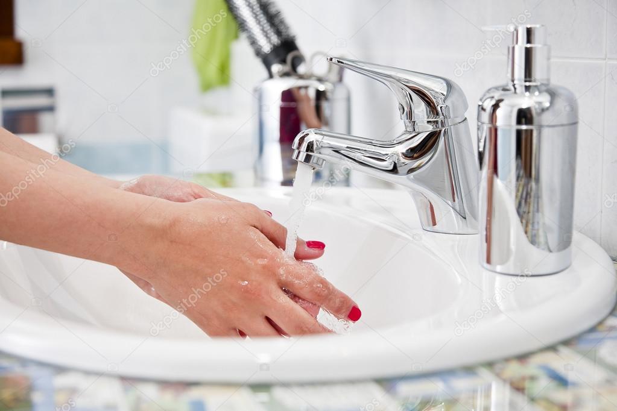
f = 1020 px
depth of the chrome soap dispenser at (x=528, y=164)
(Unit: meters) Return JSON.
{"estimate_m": 0.677}
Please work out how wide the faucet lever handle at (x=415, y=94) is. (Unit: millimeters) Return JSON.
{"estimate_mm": 44}
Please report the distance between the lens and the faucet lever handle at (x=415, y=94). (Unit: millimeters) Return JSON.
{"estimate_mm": 754}
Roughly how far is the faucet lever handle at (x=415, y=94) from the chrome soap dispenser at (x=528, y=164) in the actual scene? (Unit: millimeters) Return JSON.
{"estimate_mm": 115}
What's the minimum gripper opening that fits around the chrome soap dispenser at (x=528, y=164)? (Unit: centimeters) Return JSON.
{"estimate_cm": 6.2}
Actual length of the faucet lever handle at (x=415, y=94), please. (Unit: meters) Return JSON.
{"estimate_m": 0.110}
